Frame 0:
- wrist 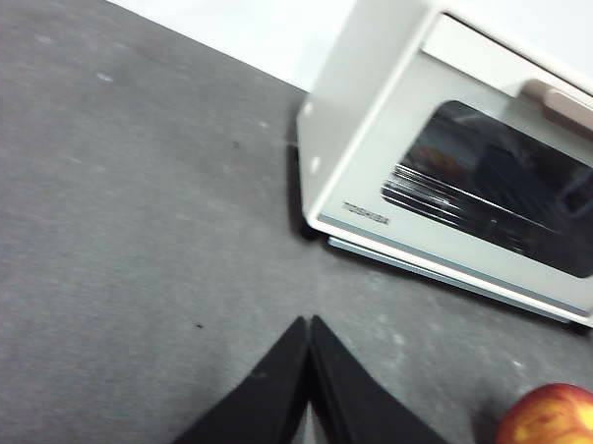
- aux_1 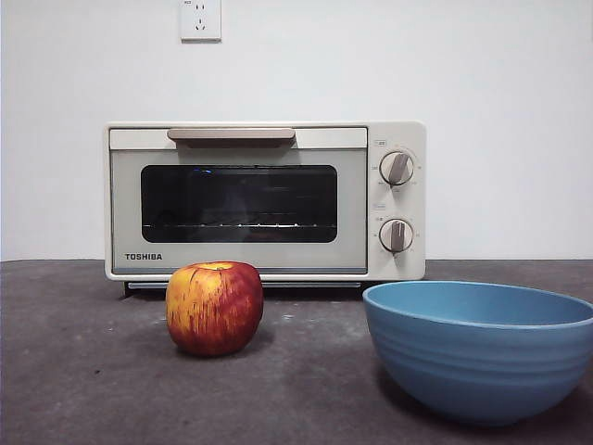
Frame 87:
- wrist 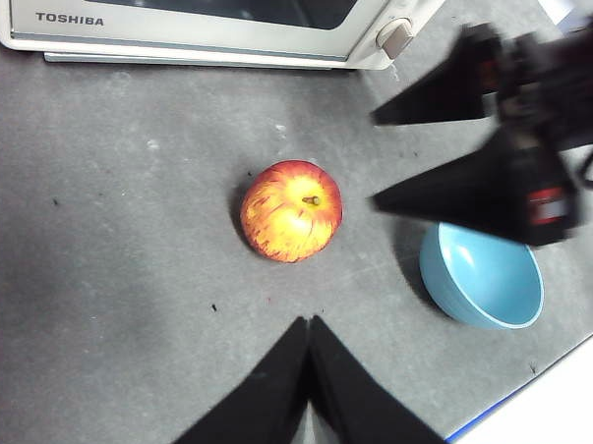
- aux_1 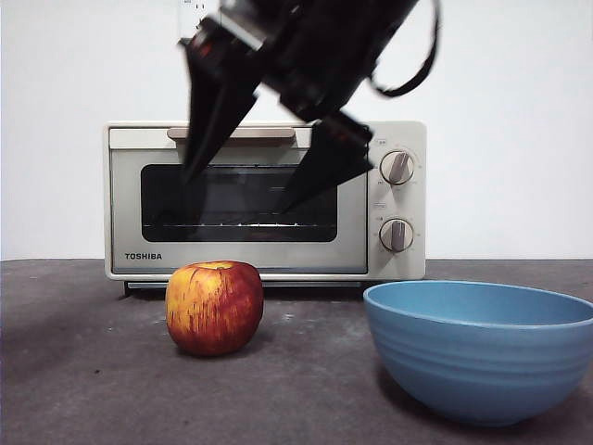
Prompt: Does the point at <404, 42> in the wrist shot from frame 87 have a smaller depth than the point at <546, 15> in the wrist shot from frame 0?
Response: Yes.

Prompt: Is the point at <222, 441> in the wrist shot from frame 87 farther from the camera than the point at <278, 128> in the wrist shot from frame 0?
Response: No.

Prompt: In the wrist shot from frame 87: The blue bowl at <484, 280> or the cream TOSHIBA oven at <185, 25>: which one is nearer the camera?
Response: cream TOSHIBA oven

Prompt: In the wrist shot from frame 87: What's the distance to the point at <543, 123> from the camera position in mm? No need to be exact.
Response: 234

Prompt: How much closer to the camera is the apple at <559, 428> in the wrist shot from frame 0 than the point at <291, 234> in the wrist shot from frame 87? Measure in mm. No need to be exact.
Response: 65

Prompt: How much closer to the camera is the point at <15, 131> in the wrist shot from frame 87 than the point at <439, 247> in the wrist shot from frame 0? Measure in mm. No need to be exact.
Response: 62

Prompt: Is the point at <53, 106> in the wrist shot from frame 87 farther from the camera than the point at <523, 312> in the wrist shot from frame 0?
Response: No.

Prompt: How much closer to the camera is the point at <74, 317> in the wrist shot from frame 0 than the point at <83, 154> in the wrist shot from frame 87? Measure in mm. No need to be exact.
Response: 87

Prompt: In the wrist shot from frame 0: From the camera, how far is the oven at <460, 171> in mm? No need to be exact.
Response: 328

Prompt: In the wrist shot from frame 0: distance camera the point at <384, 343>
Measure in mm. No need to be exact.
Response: 324

